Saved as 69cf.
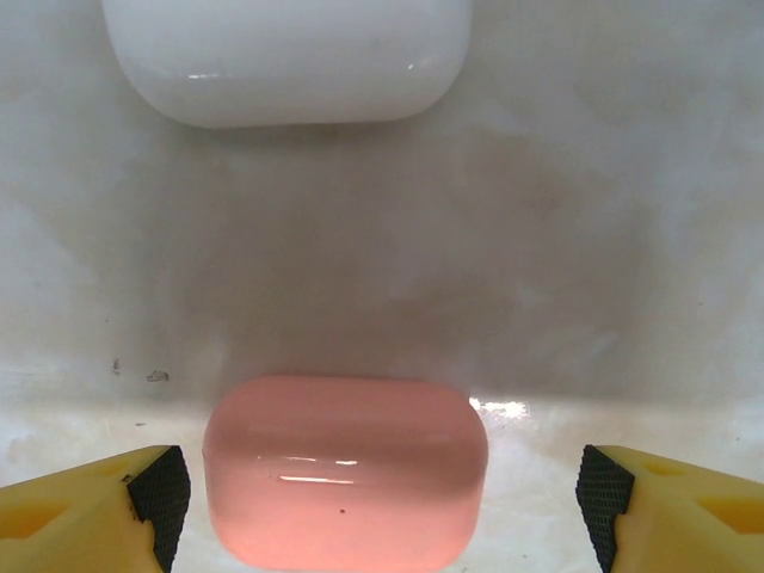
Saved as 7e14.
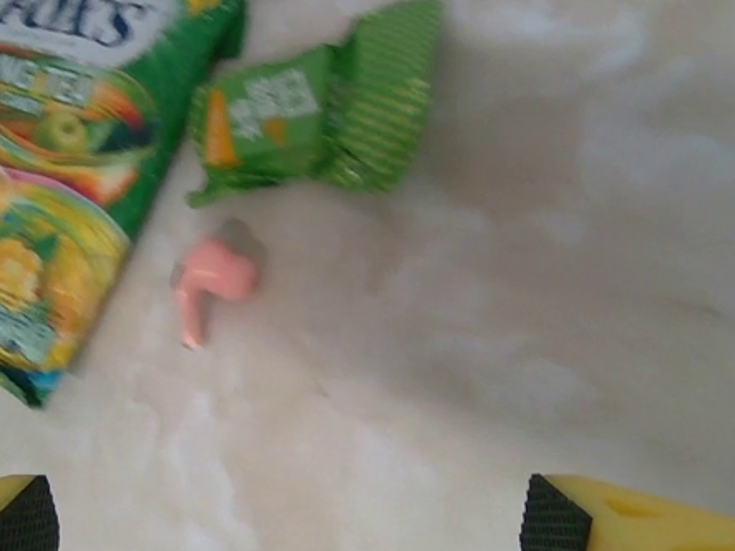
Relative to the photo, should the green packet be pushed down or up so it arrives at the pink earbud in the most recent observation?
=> Down
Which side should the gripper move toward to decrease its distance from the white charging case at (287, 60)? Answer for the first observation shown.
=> Left
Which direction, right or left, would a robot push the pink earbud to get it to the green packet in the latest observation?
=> Right
